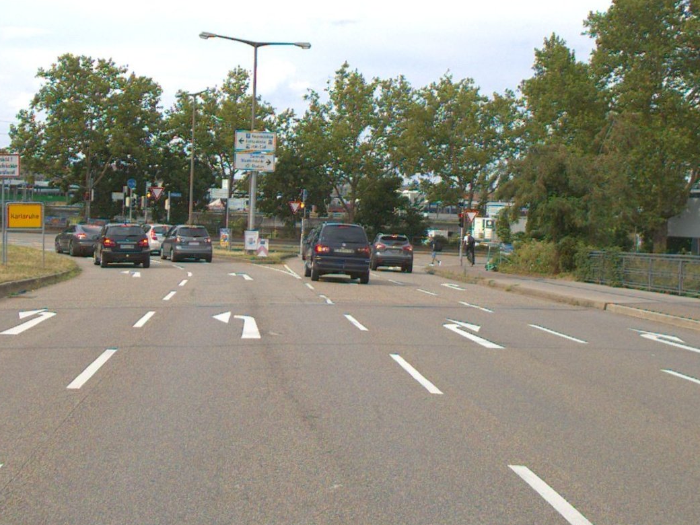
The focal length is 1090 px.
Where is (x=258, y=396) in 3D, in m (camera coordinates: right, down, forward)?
(-0.80, 1.11, 9.43)

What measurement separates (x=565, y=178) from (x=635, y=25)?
129 feet

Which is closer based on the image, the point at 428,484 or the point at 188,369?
the point at 428,484

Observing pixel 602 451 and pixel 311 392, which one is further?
pixel 311 392

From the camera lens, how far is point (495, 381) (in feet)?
36.2

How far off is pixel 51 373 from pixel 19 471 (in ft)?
13.4

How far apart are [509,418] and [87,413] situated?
334 cm

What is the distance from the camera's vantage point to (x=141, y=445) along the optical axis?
731 cm

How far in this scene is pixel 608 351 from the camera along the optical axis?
582 inches

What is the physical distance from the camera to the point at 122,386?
9.68 metres

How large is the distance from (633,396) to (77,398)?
520 centimetres

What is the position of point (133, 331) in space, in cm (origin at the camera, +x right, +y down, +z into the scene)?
(-297, 90, 1476)

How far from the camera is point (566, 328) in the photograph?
18.5 metres

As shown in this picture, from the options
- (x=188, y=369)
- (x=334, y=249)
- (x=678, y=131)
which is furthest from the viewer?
(x=678, y=131)

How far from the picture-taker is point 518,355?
13.7 m

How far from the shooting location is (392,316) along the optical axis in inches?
748

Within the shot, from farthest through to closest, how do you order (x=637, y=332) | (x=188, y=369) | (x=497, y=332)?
(x=637, y=332) → (x=497, y=332) → (x=188, y=369)

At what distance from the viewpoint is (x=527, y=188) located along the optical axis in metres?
41.4

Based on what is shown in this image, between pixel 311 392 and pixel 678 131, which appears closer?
pixel 311 392

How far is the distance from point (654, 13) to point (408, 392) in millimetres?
73412

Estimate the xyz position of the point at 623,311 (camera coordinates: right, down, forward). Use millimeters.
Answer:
(5886, 1000, 23976)

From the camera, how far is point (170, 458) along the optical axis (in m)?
7.00

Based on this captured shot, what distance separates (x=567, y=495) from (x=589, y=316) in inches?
614
